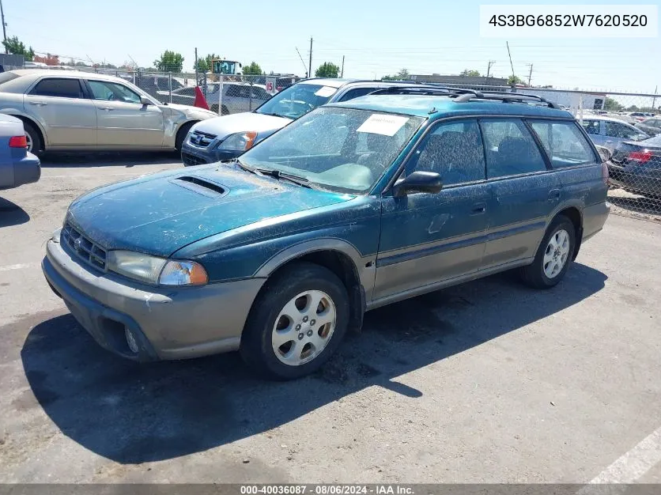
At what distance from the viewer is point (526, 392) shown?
390cm

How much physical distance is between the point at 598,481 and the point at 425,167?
2291mm

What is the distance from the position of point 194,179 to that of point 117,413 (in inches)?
67.8

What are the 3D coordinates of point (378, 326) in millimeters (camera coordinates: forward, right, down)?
(4692, 383, 629)

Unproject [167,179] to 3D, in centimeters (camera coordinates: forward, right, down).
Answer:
(424, -118, -49)

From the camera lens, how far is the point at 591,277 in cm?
638

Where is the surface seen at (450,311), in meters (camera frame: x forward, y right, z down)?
(5.13, 1.05, 0.56)

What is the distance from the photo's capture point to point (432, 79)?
24.8 meters

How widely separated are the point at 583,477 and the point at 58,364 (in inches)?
124

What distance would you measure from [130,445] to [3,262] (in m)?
3.19

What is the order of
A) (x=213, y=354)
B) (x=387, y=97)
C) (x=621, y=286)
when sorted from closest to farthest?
(x=213, y=354) < (x=387, y=97) < (x=621, y=286)

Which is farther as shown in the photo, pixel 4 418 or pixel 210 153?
pixel 210 153

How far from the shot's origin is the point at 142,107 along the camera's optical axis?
11.0 m

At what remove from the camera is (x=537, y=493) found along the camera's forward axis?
297cm

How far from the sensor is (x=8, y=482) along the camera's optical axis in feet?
8.82

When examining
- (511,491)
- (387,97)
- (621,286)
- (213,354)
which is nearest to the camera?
(511,491)

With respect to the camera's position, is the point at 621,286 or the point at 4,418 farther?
the point at 621,286

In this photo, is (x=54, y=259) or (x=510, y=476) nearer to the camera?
(x=510, y=476)

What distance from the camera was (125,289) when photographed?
3186 mm

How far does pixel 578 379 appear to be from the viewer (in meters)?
4.15

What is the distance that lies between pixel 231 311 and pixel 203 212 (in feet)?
2.12

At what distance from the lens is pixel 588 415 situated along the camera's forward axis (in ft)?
12.2

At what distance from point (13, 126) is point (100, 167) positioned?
13.0ft
